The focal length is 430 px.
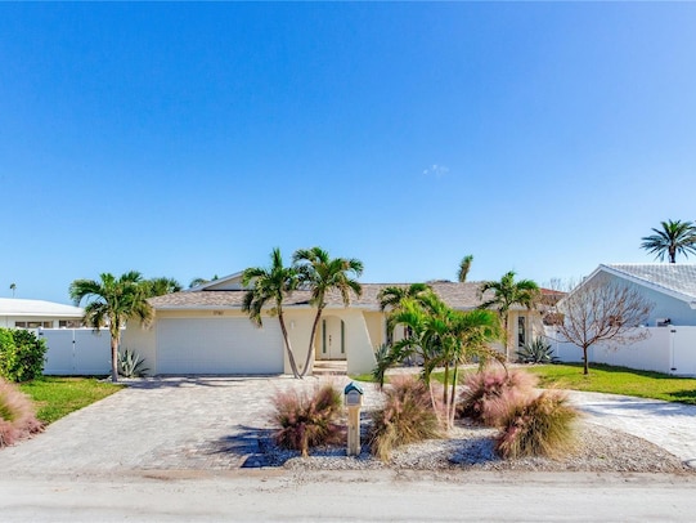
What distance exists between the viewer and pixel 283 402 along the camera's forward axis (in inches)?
306

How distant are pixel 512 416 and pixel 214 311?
1347 cm

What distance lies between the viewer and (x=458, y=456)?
6.58 meters

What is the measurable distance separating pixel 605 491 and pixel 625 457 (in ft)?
4.63

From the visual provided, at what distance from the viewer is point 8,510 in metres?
5.37

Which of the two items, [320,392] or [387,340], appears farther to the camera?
[387,340]

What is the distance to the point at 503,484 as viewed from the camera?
5.64 m

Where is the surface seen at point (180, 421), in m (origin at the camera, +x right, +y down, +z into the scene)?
(-3.75, 3.61, 9.78)

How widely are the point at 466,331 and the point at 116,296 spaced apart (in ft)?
41.6

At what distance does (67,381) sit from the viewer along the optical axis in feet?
51.5

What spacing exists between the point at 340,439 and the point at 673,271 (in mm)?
21890

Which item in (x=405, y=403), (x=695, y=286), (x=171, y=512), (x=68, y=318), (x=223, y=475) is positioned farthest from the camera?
(x=68, y=318)

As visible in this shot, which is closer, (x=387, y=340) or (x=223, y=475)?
(x=223, y=475)

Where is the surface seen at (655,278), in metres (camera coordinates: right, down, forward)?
(15.01, 0.87, 19.97)

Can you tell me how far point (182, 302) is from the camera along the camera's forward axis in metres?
17.9

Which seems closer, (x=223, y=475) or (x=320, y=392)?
(x=223, y=475)

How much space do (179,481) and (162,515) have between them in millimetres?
1123

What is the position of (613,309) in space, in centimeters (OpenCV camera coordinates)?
(1110, 203, 1722)

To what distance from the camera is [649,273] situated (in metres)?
20.7

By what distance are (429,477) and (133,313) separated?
13477 mm

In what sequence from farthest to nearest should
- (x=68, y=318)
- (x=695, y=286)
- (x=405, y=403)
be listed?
(x=68, y=318)
(x=695, y=286)
(x=405, y=403)

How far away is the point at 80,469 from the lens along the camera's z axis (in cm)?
682

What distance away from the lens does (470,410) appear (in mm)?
8816
